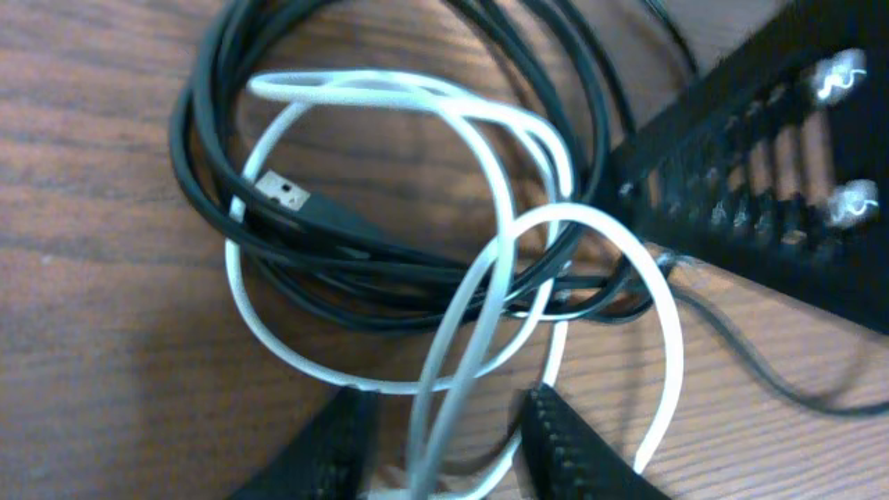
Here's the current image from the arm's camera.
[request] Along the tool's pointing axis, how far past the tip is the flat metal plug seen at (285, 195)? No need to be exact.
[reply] The forward offset of the flat metal plug seen at (285, 195) from the gripper's fingertips along the tool axis is 4 centimetres.
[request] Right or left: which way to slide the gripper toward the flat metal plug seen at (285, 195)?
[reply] In the photo, the flat metal plug seen at (285, 195) is found to the left of the gripper.
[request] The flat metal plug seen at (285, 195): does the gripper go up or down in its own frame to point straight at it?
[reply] For pointing at the flat metal plug seen at (285, 195), the required vertical shift in the gripper frame is up.
